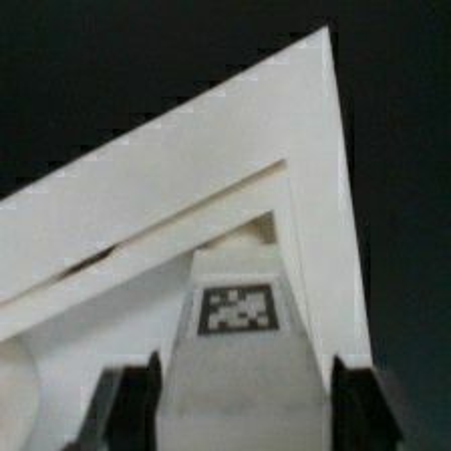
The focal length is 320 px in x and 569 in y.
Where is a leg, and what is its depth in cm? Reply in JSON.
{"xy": [242, 353], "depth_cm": 6.7}
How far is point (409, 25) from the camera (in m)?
0.134
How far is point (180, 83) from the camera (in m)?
0.139
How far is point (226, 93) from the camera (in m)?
0.113
